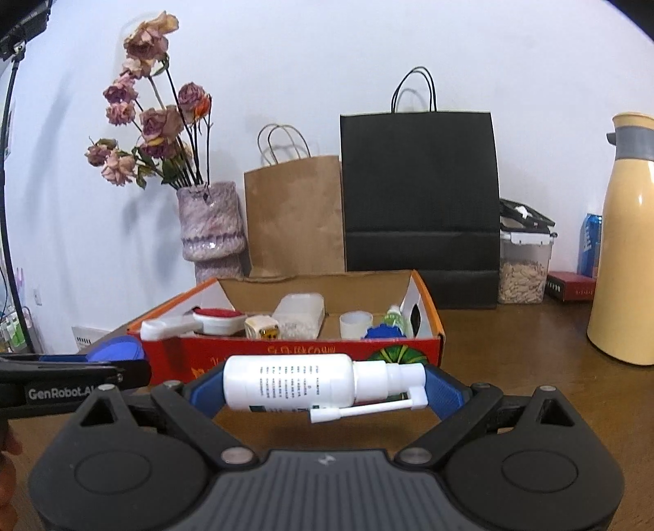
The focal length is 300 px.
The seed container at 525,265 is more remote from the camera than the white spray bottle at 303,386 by 32.4cm.
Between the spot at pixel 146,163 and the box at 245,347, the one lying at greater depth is the spot at pixel 146,163.
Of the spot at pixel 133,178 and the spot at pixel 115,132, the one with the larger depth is the spot at pixel 115,132.
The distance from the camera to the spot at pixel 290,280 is 48.7cm.
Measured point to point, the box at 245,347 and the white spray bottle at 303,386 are 15.7cm apart.
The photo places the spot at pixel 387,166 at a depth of 44.9cm.
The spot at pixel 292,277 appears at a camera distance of 48.4cm.
